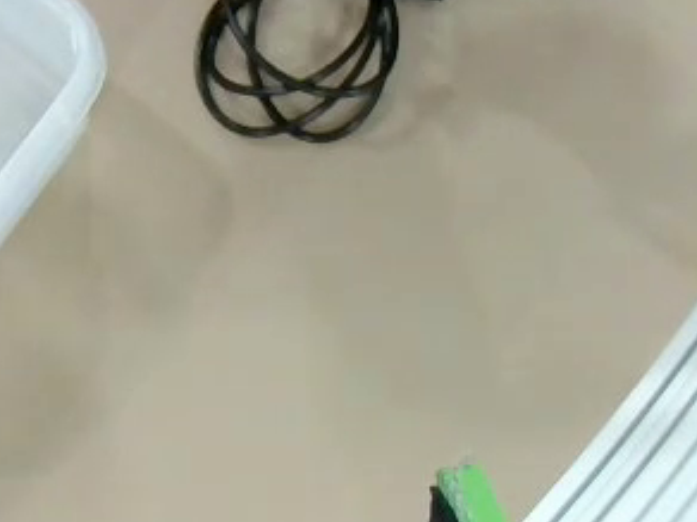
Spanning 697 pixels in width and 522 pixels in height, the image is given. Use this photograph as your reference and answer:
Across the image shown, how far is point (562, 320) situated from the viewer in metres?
0.541

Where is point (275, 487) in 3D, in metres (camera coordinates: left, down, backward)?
(0.041, 0.134, -0.498)

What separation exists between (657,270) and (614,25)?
0.172 m

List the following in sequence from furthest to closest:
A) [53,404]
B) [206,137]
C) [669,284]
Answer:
[669,284] > [206,137] > [53,404]

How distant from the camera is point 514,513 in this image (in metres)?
0.520

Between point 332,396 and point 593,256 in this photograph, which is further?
point 593,256

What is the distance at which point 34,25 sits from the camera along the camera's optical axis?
1.454 feet

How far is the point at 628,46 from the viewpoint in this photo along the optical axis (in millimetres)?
578

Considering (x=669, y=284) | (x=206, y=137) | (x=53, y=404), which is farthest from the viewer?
(x=669, y=284)

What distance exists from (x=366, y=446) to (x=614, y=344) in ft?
0.576

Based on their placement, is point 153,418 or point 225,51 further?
point 225,51

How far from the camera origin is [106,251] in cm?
50.1

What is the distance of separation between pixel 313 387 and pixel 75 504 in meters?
0.158

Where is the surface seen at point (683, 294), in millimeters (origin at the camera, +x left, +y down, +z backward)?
(-229, 22, -559)

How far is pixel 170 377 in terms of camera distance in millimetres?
497

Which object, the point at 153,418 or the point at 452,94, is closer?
the point at 153,418

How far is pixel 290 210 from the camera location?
20.57 inches

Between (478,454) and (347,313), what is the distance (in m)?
0.119

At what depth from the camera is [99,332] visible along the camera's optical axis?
1.621 ft

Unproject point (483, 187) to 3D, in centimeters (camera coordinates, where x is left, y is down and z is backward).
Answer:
(-8.6, -4.6, -54.5)

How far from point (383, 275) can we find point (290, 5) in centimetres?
18.3

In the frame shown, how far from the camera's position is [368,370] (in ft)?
1.695

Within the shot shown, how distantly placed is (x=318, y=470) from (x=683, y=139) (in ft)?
1.100
